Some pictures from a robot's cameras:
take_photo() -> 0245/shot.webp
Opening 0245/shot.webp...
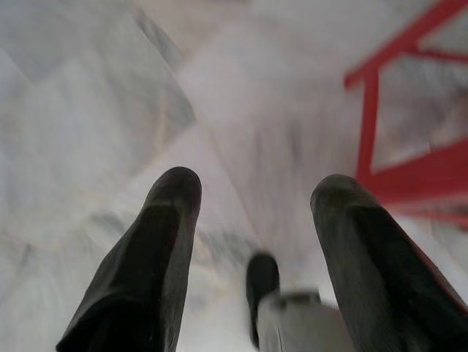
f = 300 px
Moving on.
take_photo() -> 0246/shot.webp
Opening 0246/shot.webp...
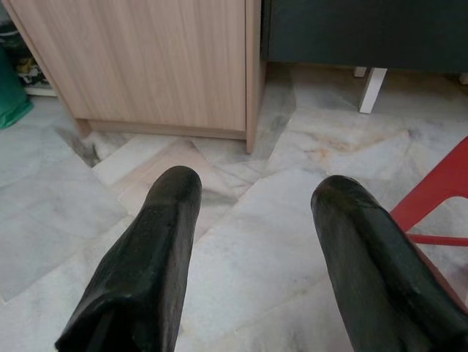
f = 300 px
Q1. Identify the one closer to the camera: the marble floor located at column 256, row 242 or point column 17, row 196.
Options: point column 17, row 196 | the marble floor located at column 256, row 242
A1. the marble floor located at column 256, row 242

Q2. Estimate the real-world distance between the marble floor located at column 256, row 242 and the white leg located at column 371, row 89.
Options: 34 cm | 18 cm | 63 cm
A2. 63 cm

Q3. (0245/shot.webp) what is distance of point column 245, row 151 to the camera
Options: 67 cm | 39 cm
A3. 67 cm

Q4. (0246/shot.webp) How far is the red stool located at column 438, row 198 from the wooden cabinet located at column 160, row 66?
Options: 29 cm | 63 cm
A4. 63 cm

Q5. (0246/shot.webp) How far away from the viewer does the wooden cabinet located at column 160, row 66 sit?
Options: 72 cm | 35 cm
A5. 72 cm

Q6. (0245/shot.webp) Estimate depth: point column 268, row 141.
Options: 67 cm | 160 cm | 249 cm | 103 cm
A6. 67 cm

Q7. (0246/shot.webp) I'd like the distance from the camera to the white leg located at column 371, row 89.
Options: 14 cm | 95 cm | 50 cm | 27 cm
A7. 95 cm

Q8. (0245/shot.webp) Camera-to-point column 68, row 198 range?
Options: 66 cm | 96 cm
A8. 66 cm

